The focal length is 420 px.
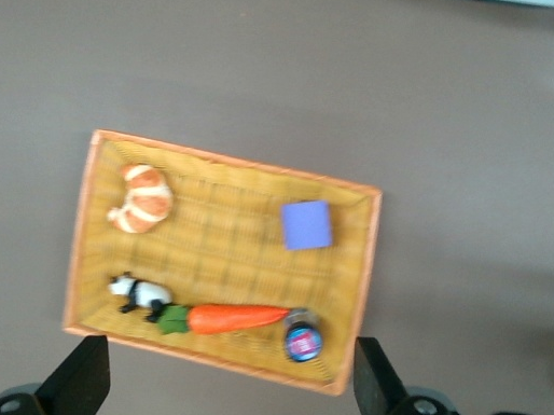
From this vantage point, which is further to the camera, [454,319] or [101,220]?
[454,319]

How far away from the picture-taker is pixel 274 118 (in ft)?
2.013

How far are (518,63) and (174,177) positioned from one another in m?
0.527

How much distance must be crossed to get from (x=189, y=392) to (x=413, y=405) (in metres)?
0.596

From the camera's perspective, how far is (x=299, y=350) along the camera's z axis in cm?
53.4

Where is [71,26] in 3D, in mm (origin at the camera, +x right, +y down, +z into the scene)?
(-308, -272, 606)

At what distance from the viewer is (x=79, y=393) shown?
125mm

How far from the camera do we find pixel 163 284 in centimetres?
61.7

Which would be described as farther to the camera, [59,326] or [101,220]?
[59,326]

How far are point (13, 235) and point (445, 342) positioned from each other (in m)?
0.672

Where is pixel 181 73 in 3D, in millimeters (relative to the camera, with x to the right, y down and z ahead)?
(-142, -198, 610)

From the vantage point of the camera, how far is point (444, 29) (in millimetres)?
610

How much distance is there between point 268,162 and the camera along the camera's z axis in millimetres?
616

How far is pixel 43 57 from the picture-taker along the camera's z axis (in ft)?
1.993

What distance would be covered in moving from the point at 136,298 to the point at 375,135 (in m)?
0.419

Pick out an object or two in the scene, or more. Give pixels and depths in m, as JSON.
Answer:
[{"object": "tray", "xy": [83, 231], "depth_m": 0.560}]

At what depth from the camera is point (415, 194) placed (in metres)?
0.620
